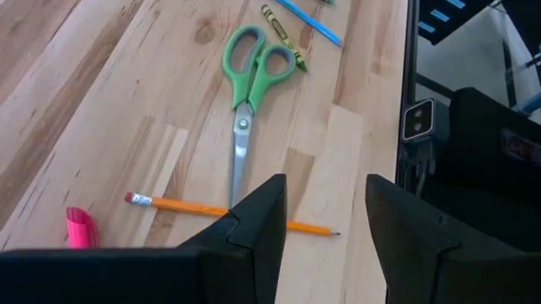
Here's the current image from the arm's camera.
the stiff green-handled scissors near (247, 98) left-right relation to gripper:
left
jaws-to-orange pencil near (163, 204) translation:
12.3 centimeters to the left, 7.9 centimeters down and 11.5 centimeters forward
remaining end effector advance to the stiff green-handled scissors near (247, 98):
20.3 centimeters
